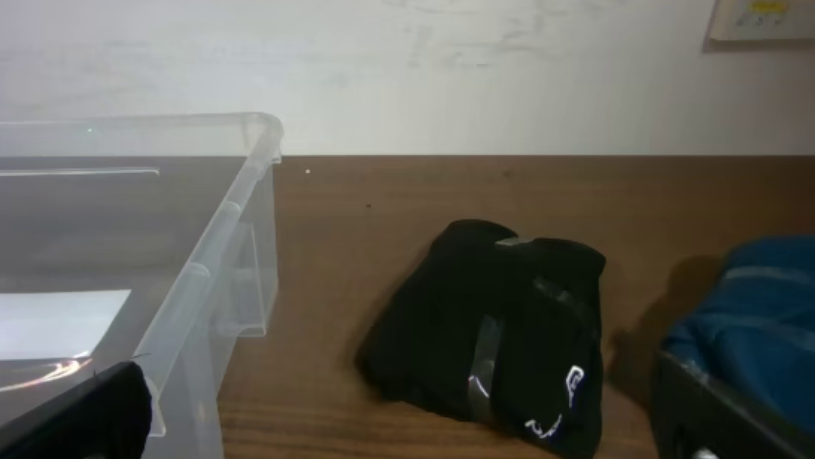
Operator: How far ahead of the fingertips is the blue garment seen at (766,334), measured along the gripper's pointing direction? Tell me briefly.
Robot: 0.142 meters more.
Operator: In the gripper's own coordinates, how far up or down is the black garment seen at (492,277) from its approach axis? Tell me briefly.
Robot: You'd move 0.099 meters down.
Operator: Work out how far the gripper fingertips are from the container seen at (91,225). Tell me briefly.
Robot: roughly 0.375 meters
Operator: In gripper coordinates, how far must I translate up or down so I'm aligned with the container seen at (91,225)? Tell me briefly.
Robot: You'd move 0.101 meters down.
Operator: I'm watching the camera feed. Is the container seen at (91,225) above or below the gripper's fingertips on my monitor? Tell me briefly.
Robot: The container seen at (91,225) appears above the gripper's fingertips in the picture.
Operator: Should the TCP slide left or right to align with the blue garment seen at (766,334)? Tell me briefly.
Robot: It's right for the blue garment seen at (766,334).
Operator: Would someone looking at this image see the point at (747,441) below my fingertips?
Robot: Yes.
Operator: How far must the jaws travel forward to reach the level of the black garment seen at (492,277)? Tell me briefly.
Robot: I'd say 0.197 meters.
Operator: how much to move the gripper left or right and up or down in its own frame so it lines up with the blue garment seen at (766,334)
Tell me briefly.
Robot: The gripper should go 0.214 meters right and 0.101 meters down.
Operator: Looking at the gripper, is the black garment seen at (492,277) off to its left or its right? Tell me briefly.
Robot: Right, I think.
